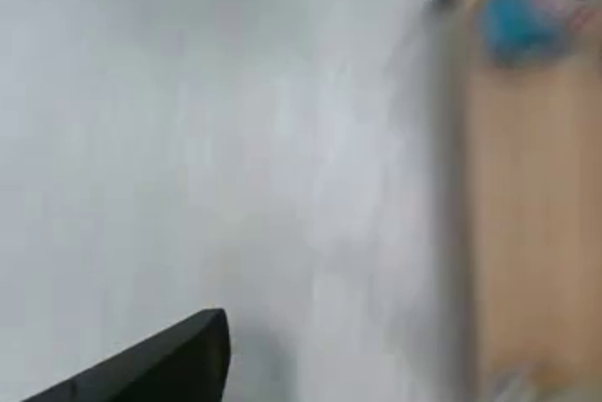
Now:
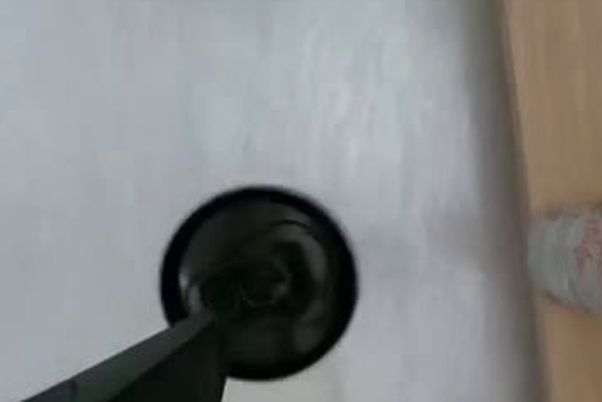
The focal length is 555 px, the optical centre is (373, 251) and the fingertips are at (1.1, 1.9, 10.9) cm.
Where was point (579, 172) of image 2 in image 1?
[532, 332]
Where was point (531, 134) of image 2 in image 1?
[489, 294]
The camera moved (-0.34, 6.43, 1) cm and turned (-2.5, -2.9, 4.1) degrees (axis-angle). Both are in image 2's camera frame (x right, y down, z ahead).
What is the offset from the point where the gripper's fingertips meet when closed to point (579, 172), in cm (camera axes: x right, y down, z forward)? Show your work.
Match in image 1: (532, 332)
Lens distortion: small
With the camera's turn undone = (532, 332) rotated by (2.5, 2.9, -4.1) degrees = (567, 296)
Disparity in y = 296 − 172 = 124 px
Pixels from centre = 296 − 251 = 45 px
Depth = (focal length × move down − pixels from centre × move ahead) / disparity = (555 × 6.43 − 45 × 1) / 124 = (3568.65 − 45) / 124 = 3523.65 / 124 = 28.4 cm
Right of the camera = (x − centre x) × depth / focal length = (579 − 373) × 28.4 / 555 = 10.5 cm
Down from the camera = (y − centre y) × depth / focal length = (172 − 251) × 28.4 / 555 = -4.0 cm
Offset = (right, down, depth) − fingertips = (10.5, -4.0, 28.4) − (1.1, 1.9, 10.9) = (9.4, -5.9, 17.5) cm
Between the fingers? no
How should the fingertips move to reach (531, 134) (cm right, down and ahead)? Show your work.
Match in image 1: (489, 294)
Lens distortion: small
With the camera's turn undone = (489, 294) rotated by (2.5, 2.9, -4.1) degrees = (520, 261)
Disparity in y = 261 − 134 = 127 px
Pixels from centre = 261 − 251 = 10 px
Depth = (focal length × move down − pixels from centre × move ahead) / disparity = (555 × 6.43 − 10 × 1) / 127 = (3568.65 − 10) / 127 = 3558.65 / 127 = 28.0 cm
Right of the camera = (x − centre x) × depth / focal length = (531 − 373) × 28.0 / 555 = 8.0 cm
Down from the camera = (y − centre y) × depth / focal length = (134 − 251) × 28.0 / 555 = -5.9 cm
Offset = (right, down, depth) − fingertips = (8.0, -5.9, 28.0) − (1.1, 1.9, 10.9) = (6.9, -7.8, 17.1) cm
Between the fingers? no
